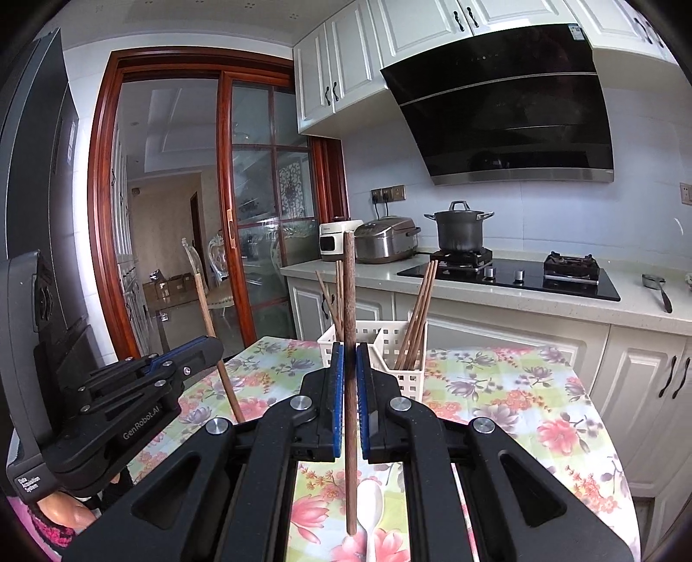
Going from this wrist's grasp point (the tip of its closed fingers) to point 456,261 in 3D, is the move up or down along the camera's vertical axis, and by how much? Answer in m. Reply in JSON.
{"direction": "up", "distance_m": 0.131}

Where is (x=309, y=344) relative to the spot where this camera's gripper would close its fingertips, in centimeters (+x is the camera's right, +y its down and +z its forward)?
(-10.4, 12.1, 57.0)

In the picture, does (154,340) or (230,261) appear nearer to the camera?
(230,261)

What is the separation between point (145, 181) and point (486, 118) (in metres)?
5.405

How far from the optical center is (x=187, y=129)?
113.59 inches

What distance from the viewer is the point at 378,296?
1015 mm

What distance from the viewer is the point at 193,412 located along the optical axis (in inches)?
16.32

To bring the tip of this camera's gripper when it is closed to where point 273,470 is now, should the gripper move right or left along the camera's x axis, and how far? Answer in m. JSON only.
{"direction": "left", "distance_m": 0.019}

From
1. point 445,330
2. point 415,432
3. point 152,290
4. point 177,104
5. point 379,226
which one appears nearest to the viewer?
point 415,432

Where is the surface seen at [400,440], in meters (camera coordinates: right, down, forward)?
(0.016, 0.045, 0.068)

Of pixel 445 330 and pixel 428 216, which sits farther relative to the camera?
pixel 428 216

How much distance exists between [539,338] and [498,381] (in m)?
0.296

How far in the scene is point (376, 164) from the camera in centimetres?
155.1

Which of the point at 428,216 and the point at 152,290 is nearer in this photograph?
the point at 428,216

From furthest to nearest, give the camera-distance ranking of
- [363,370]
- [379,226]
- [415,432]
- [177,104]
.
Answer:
[177,104] > [379,226] > [363,370] > [415,432]

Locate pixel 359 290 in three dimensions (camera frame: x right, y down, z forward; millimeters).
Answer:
(49, 18, 1084)

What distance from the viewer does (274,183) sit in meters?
1.571

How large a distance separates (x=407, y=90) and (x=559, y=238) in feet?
3.049

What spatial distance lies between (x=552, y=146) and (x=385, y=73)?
2.515ft

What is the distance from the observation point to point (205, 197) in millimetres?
4367

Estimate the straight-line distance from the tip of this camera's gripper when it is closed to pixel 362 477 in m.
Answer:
0.257

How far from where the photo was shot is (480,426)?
6.5 centimetres

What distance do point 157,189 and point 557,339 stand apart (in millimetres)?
6035

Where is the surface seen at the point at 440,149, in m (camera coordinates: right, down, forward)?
(0.425, -0.622, 1.051)

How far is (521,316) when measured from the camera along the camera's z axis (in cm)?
61.8

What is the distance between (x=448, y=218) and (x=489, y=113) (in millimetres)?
488

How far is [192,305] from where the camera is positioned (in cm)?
408.5
